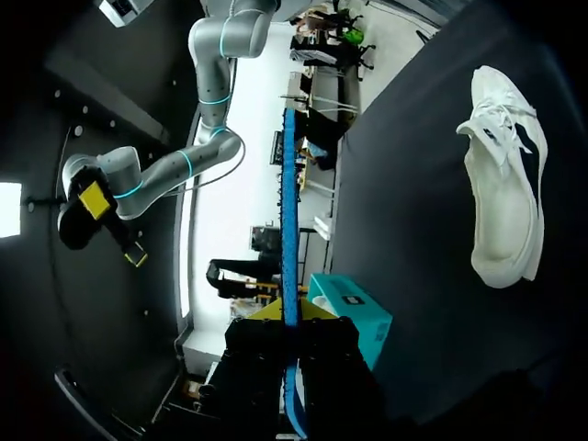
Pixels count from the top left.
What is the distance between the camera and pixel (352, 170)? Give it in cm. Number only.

77.6

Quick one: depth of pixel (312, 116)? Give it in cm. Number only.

186.9

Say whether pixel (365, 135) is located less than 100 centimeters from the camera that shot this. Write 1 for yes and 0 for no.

1

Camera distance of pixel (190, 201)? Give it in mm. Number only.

2921

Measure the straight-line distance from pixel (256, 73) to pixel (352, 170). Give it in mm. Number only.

3738

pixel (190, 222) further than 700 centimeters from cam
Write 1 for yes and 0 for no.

0

